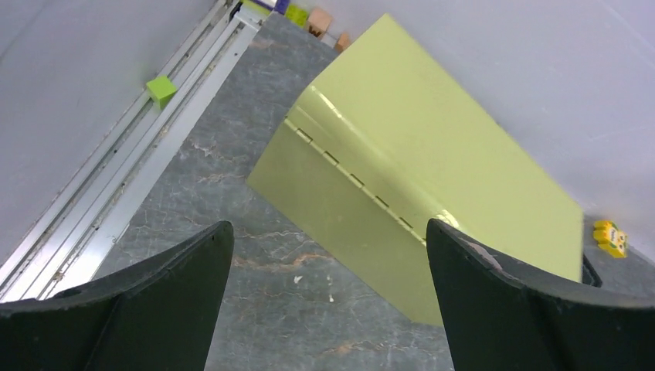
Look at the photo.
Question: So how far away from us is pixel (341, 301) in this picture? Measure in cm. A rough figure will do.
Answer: 40 cm

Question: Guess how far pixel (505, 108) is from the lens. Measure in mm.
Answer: 513 mm

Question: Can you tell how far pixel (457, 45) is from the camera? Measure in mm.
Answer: 453 mm

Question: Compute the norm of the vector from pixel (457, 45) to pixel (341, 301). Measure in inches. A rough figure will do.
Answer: 15 in

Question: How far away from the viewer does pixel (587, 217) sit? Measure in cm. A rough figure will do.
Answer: 63 cm

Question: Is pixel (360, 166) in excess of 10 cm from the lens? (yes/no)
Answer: yes

